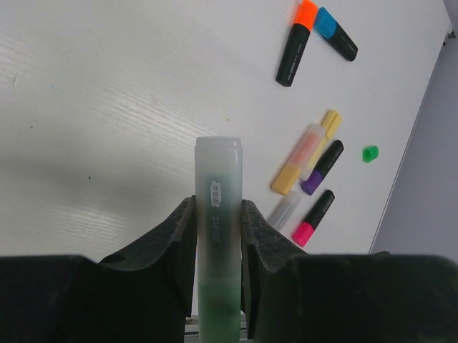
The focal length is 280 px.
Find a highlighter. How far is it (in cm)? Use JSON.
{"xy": [304, 19], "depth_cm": 34.2}
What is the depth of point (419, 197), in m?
0.633
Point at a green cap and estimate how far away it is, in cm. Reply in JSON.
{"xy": [371, 151], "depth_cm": 51.1}
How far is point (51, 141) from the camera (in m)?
0.225
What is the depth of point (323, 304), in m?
0.031
